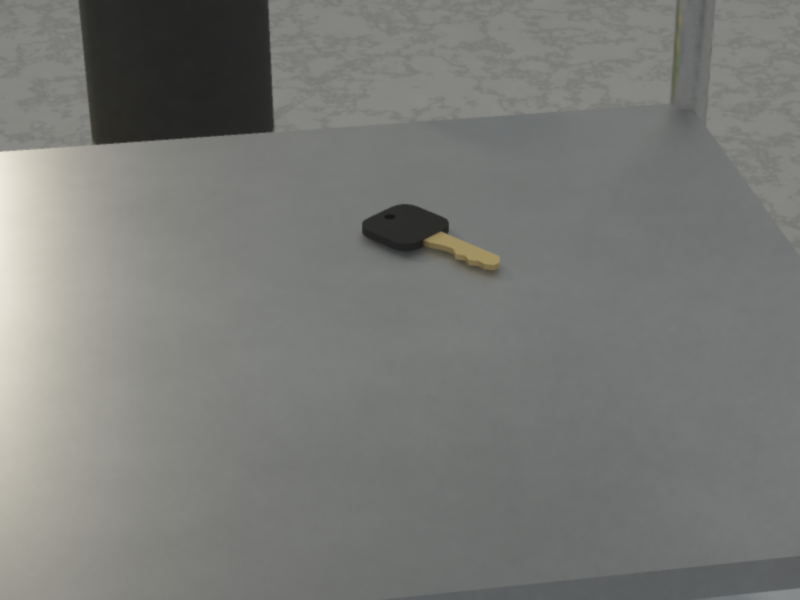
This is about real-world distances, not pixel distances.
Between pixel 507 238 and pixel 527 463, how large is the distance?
0.137m

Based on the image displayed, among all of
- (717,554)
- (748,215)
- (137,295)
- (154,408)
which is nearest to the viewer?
(717,554)

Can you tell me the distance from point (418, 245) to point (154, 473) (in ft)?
0.501

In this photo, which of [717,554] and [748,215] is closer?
[717,554]

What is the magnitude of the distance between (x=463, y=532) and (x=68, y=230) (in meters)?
0.222

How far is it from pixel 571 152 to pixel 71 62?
285.8cm

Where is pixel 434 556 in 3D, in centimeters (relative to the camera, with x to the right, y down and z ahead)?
(0.9, 6.7, 49.7)

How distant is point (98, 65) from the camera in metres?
0.875

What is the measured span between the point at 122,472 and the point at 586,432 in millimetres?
133

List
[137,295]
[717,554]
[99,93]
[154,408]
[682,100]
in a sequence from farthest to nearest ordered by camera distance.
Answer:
[99,93] → [682,100] → [137,295] → [154,408] → [717,554]

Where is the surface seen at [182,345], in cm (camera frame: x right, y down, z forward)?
(-6.8, 1.4, 59.3)

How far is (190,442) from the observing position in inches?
21.48

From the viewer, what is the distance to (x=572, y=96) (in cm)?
331.0

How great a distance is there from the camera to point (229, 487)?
0.526 m

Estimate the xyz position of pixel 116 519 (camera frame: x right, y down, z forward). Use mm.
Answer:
(-76, 59, 513)

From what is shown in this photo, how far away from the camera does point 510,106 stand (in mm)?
3275

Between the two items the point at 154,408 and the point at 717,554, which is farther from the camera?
the point at 154,408

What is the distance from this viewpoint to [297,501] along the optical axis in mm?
520

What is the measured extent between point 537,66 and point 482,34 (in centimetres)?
18.4

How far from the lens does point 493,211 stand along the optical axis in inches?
26.46

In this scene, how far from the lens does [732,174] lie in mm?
697

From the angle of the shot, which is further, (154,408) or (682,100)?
(682,100)

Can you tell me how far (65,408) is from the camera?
1.844ft
